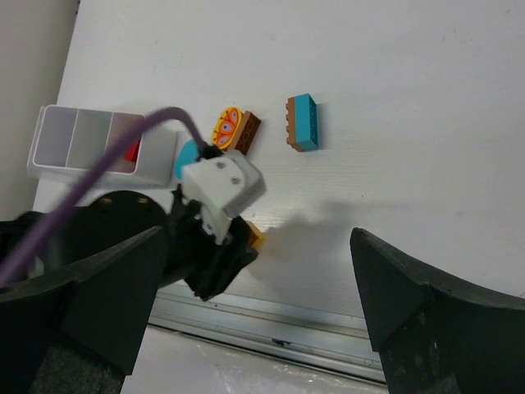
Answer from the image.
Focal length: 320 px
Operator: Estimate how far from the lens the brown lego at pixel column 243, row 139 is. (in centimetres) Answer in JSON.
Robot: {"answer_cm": 44.6}
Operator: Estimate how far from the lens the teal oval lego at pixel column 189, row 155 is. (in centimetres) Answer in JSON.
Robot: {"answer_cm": 47.0}
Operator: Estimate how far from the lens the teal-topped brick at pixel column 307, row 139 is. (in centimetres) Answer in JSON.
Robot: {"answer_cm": 39.0}
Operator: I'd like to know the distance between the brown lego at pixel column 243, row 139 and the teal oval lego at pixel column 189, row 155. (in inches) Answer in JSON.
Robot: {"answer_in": 3.4}
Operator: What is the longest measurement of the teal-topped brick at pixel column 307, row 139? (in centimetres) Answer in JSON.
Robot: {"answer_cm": 7.0}
